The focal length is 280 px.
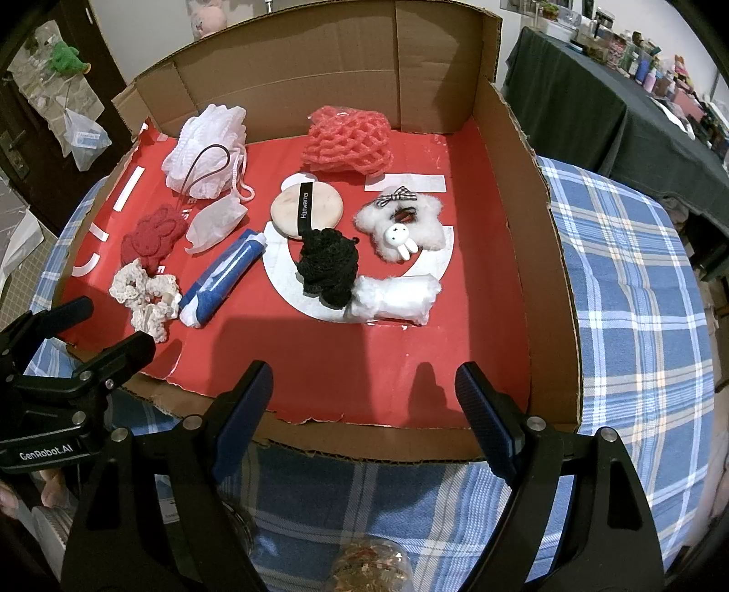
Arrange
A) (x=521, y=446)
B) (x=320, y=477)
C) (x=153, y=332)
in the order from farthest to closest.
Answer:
1. (x=153, y=332)
2. (x=320, y=477)
3. (x=521, y=446)

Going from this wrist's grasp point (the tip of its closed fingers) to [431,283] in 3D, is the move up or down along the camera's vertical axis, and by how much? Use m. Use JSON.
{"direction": "up", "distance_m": 0.040}

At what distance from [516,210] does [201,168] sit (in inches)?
9.11

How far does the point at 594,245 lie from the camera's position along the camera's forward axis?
0.572ft

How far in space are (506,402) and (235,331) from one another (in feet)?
0.519

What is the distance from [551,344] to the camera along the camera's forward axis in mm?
94

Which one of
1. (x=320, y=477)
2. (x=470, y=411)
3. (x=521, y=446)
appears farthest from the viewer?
(x=320, y=477)

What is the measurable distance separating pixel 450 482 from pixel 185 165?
0.961ft

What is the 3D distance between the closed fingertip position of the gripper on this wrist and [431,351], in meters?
0.045

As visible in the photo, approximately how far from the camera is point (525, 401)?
108 mm

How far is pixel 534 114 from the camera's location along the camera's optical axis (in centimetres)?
65.9

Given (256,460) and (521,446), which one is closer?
(521,446)

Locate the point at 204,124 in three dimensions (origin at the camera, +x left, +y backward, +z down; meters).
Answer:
(0.134, -0.181, -0.142)

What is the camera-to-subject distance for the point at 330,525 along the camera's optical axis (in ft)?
0.378

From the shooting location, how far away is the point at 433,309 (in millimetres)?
164

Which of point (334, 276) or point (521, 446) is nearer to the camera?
point (521, 446)

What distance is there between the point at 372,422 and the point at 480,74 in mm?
267

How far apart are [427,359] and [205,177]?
220 millimetres

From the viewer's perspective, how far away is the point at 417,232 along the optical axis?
175 millimetres

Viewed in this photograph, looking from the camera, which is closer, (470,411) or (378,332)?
(470,411)

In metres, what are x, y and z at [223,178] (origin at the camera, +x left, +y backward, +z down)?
(0.120, -0.208, -0.097)

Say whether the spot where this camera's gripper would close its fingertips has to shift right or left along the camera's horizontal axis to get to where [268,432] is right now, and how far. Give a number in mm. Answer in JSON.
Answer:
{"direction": "left", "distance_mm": 44}

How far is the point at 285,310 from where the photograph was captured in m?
0.173

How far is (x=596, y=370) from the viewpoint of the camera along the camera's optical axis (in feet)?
0.440

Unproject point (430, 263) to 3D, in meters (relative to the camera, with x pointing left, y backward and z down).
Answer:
(-0.044, -0.179, -0.018)

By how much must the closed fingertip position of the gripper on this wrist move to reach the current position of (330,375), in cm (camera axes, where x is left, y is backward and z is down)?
(1.9, -2.3, 1.1)

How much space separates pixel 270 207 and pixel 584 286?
0.252 m
